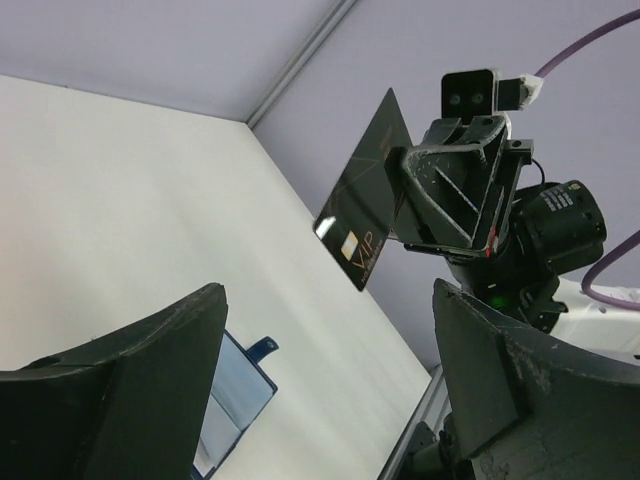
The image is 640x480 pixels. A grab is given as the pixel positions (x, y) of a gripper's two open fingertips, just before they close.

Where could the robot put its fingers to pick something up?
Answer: [[250, 339], [267, 364]]

